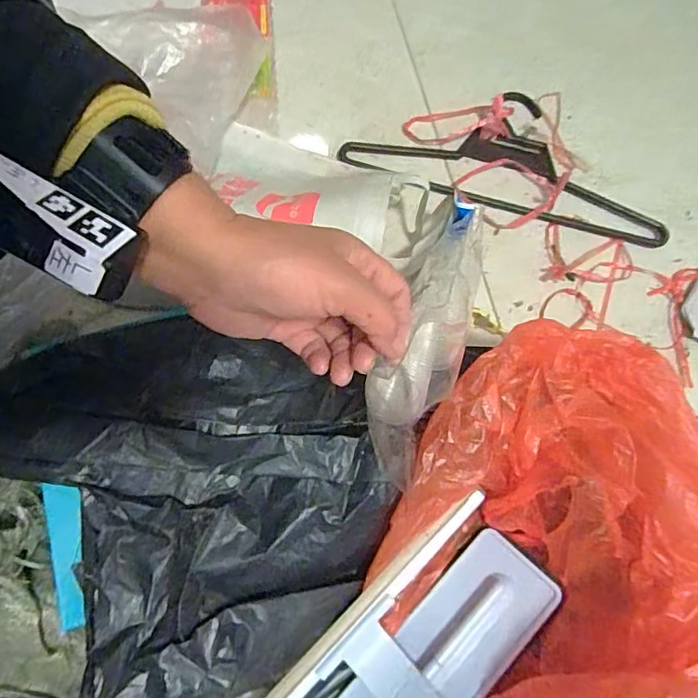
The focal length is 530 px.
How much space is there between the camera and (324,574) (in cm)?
43.6

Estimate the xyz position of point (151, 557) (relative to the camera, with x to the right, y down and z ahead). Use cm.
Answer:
(-14.6, 15.3, 40.5)

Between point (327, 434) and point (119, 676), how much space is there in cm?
21.4

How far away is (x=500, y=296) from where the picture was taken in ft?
2.065

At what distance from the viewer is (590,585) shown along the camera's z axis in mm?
446

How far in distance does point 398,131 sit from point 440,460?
1.503 ft

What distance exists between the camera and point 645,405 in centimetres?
42.0

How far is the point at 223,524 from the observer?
0.409 m

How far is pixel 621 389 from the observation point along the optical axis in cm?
42.8

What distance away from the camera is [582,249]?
65.4 centimetres

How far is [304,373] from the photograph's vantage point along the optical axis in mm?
444

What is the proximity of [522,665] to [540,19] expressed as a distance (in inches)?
31.48

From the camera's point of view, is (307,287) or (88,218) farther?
(307,287)

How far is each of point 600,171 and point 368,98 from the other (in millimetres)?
322

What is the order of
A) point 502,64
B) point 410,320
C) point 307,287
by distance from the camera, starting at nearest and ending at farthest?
point 307,287 < point 410,320 < point 502,64

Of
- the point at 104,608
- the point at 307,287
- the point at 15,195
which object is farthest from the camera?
the point at 104,608

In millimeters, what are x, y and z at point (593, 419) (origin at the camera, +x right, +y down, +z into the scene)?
(180, 51, 398)

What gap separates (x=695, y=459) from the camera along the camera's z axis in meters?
0.406

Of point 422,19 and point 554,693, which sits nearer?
point 554,693

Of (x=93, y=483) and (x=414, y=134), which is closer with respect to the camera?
(x=93, y=483)

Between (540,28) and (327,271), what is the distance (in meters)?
0.714

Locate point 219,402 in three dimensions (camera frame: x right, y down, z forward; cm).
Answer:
(-10.1, 4.1, 41.9)

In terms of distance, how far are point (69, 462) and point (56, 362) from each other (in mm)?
93
